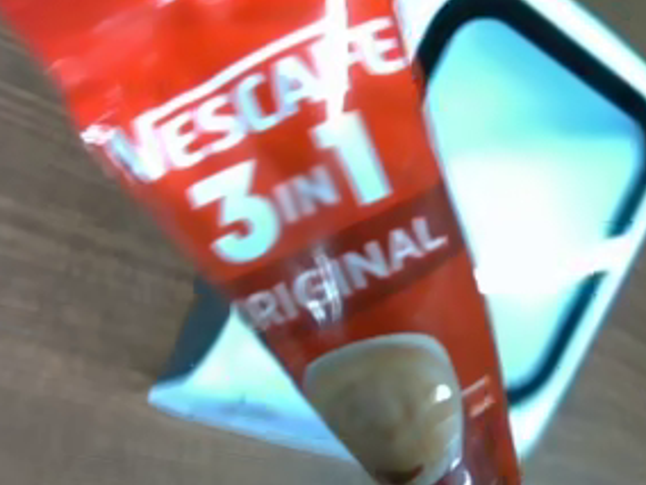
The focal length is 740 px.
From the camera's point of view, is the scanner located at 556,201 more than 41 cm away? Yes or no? No.
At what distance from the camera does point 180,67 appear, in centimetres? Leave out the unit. 6.8
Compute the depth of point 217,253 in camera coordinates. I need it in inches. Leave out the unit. 2.9
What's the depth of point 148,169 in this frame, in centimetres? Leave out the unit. 7.1
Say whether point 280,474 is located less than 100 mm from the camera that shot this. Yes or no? No.
